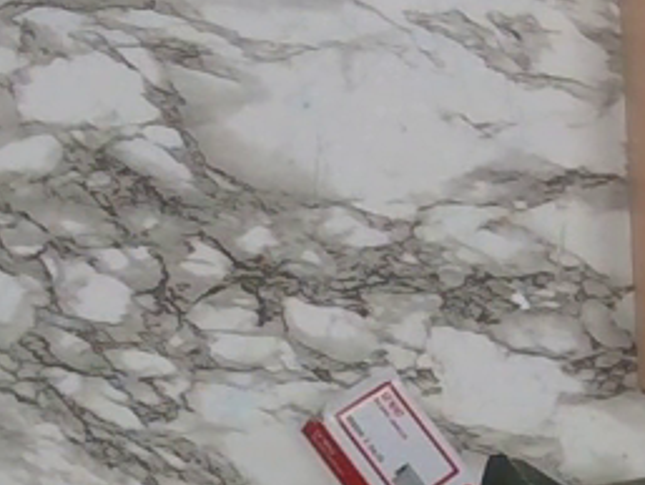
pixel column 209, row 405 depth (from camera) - 40.4 centimeters
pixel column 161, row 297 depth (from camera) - 42.2 centimeters
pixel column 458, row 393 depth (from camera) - 42.9 centimeters
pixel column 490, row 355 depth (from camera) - 44.1 centimeters
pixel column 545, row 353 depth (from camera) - 44.8 centimeters
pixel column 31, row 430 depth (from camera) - 38.4 centimeters
